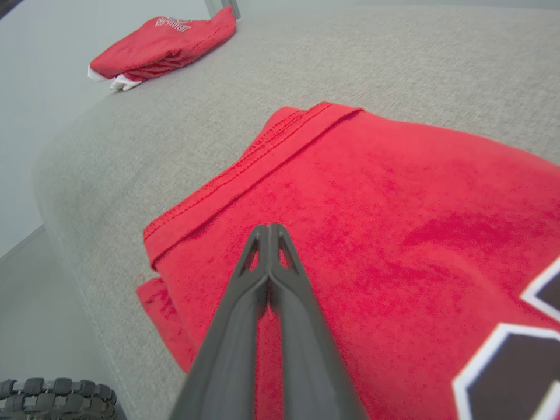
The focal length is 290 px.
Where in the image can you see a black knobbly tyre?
(37, 400)

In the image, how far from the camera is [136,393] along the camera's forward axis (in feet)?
0.515

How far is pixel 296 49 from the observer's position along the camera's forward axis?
318 mm

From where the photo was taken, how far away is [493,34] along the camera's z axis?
240 millimetres

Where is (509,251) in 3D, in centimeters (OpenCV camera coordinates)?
(7.8, 1.4, 10.3)

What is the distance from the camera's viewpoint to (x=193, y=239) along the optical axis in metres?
0.134

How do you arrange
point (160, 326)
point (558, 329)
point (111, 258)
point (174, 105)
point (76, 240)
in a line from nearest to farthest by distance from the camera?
point (558, 329), point (160, 326), point (111, 258), point (76, 240), point (174, 105)

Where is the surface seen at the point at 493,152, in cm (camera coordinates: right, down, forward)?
(8.4, -2.3, 11.7)

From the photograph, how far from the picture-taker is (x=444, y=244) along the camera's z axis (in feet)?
0.355

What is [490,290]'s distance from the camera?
9.7 cm

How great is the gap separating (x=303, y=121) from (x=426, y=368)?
12.4 centimetres

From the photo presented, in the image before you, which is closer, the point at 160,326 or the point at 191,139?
the point at 160,326

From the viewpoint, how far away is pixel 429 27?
0.277 meters

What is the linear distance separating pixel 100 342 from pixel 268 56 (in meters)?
0.320

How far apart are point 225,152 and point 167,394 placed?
0.558 ft

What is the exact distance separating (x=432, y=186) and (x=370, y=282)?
0.149ft

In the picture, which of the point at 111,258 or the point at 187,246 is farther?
the point at 111,258

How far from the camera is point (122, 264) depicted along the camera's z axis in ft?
0.682
